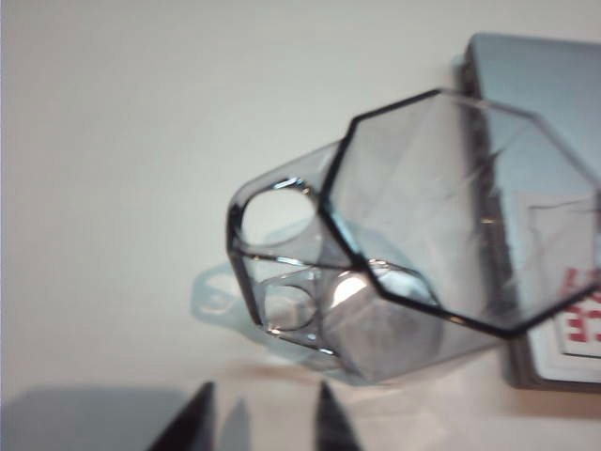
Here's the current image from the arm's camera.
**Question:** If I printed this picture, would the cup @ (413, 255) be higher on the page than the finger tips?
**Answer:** Yes.

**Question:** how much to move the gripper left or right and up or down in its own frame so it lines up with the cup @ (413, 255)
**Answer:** 63 mm to the right, then 42 mm down.

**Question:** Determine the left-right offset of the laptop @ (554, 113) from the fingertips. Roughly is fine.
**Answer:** 153 mm to the right.

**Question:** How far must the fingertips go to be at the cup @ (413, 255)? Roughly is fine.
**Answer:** Around 146 mm.

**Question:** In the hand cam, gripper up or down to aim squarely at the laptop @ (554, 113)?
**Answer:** Up.

